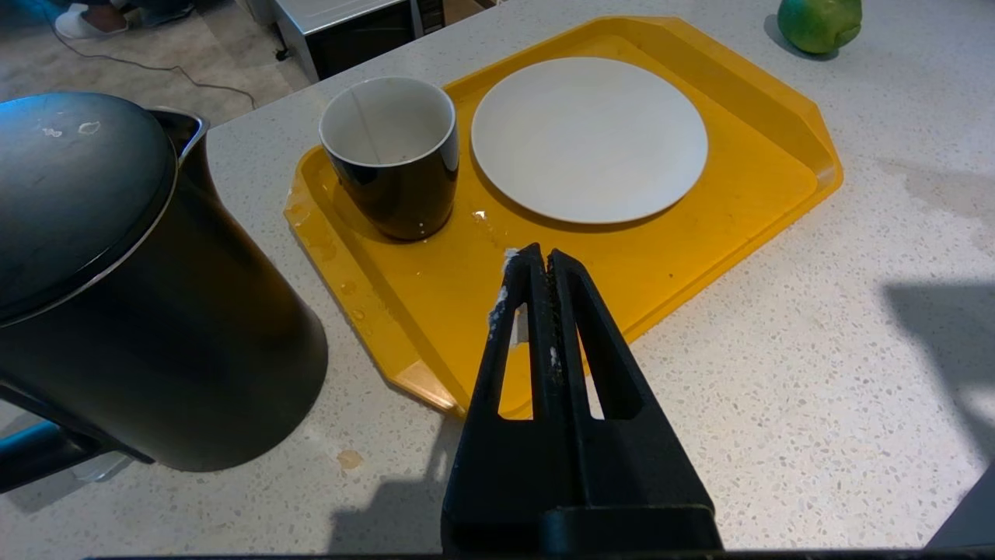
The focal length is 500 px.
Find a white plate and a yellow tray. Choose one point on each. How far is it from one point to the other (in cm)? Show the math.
White plate: at (589, 138), depth ≈ 45.3 cm
Yellow tray: at (699, 257), depth ≈ 39.3 cm
Offset in the image plane ≈ 13.4 cm
Depth offset = 45.3 - 39.3 = 6.0 cm
Straight-line distance = √(offset in the image plane² + depth offset²) = √(13.4² + 6.0²) = 14.7 cm
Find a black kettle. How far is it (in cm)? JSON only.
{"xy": [131, 288], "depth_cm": 19.2}
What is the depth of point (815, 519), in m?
0.30
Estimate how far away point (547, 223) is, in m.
0.41
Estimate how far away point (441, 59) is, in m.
0.53
